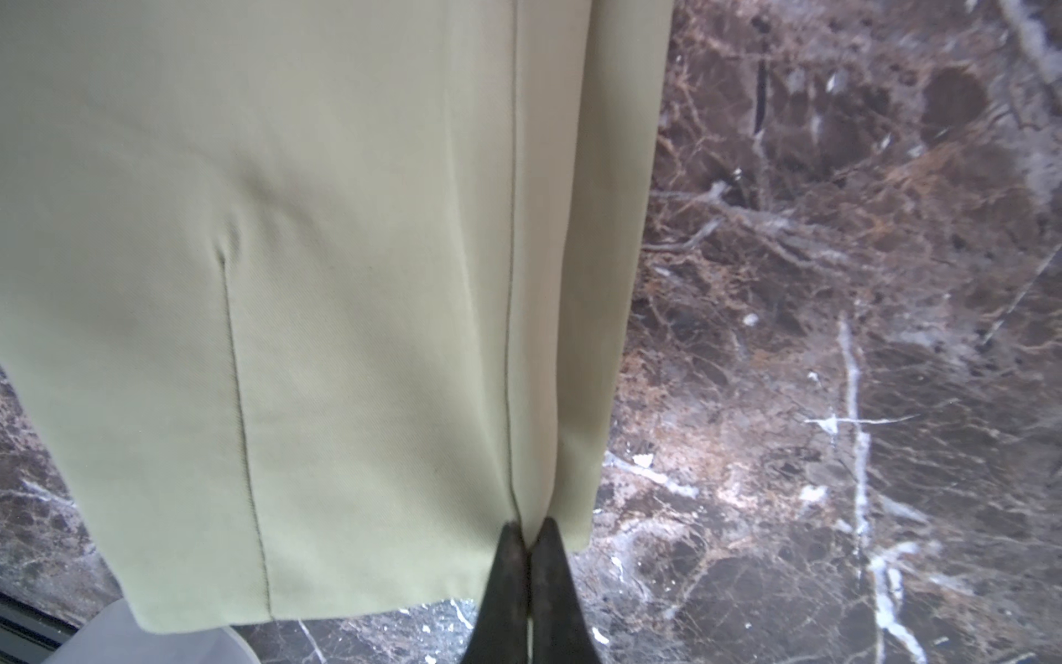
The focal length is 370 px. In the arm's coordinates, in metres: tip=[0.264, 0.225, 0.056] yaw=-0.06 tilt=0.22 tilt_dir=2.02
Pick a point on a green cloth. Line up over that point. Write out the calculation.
Green cloth: at (322, 201)
Going straight down, the gripper lands at: (540, 438)
Offset right in the picture ≈ -0.060 m
Offset up in the picture ≈ 0.078 m
Picture right, in the arm's axes = (cos(yaw), sin(yaw)) = (cos(-0.06), sin(-0.06)) = (0.998, -0.060)
Picture up, in the arm's axes = (-sin(yaw), cos(yaw)) = (0.060, 0.998)
Move = offset right · picture right + offset up · picture up = -0.060 · (0.998, -0.060) + 0.078 · (0.060, 0.998) = (-0.055, 0.081) m
New position = tip + move = (0.264, 0.225) + (-0.055, 0.081) = (0.209, 0.306) m
Length of the move = √((-0.055)² + 0.081²) = 0.098 m
Lined up to begin with (within 0.02 m)? 0.098 ≥ 0.02, so no
